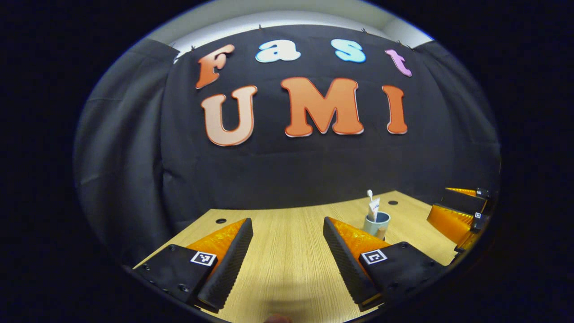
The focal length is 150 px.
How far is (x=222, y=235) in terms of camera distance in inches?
3.95

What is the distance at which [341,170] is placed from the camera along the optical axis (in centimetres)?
52.7

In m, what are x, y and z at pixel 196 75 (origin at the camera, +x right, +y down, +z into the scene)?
(-0.466, -0.523, 0.496)

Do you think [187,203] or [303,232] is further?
[187,203]

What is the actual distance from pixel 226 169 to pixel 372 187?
0.62m

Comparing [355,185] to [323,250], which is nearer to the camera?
[323,250]

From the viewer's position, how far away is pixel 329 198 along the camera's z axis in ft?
1.81

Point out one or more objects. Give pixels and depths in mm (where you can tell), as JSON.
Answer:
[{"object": "pale blue cup", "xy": [378, 224]}, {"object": "wooden desktop", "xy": [287, 260], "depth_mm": 275}]

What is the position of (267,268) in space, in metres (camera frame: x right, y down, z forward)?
(-0.044, 0.274, 0.247)

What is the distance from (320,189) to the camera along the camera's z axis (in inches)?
21.46

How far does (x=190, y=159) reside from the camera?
0.55m

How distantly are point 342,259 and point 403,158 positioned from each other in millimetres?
663

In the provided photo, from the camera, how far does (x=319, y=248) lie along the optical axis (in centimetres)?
30.1

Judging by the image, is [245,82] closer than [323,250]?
No

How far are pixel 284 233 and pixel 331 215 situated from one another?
18.6 centimetres

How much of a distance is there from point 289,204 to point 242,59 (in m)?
0.77

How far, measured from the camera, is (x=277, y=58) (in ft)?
1.53

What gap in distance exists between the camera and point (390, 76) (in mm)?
448
